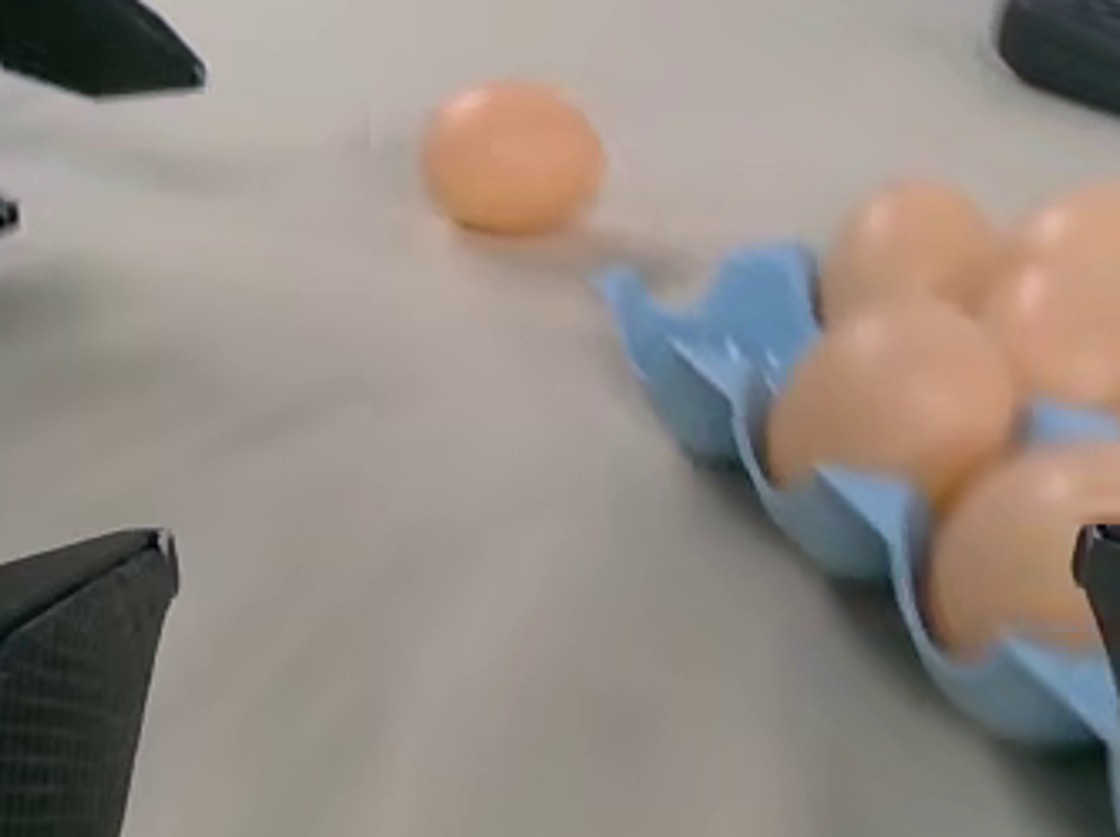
Is the breadth of the egg at (903,394) smaller than 9.7 cm? Return JSON. Answer: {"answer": true}
Find the distance between the egg at (903,394) and the camera. Report lengths in cm. Return JSON. Answer: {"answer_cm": 23.3}
